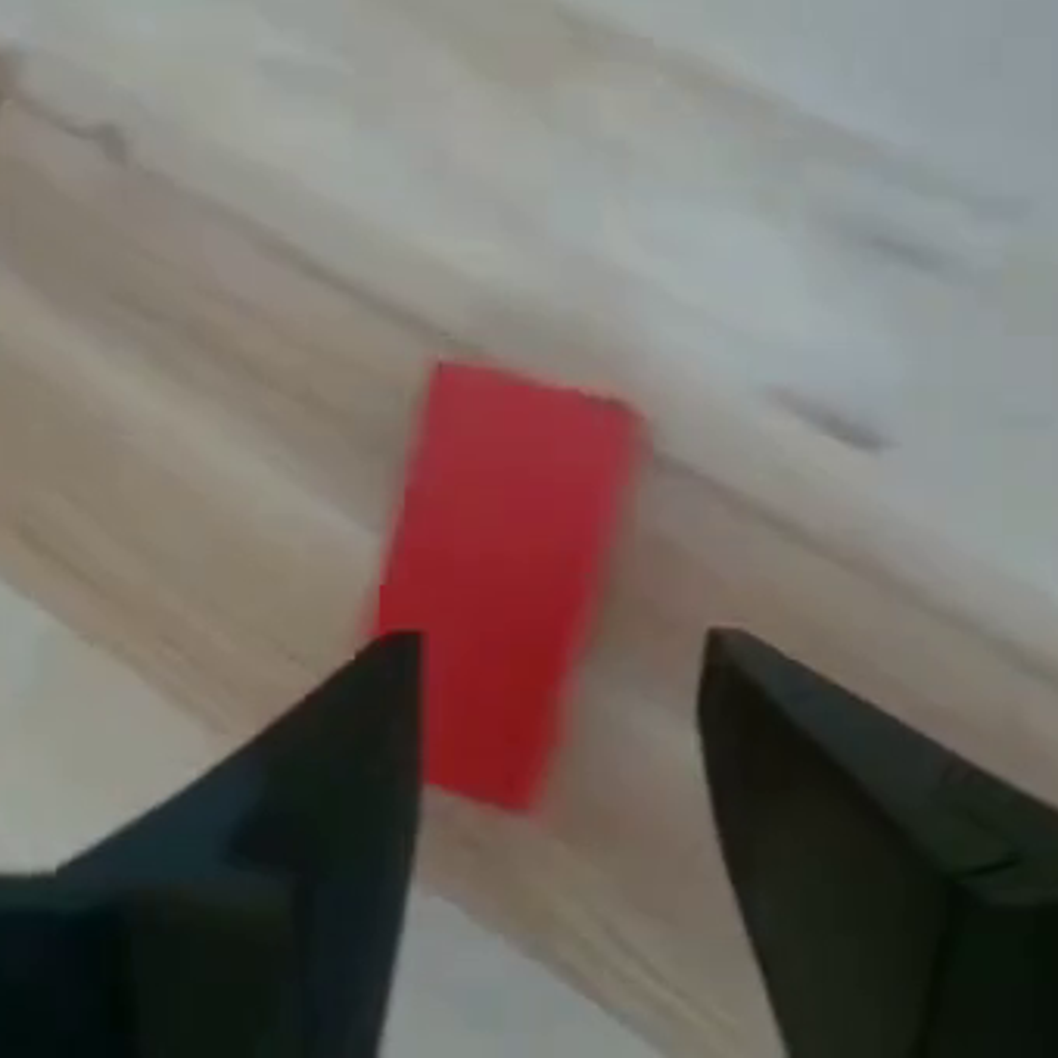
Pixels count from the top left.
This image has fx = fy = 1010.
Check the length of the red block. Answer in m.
approximately 0.060 m
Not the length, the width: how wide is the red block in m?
approximately 0.032 m
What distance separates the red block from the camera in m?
approximately 0.144 m
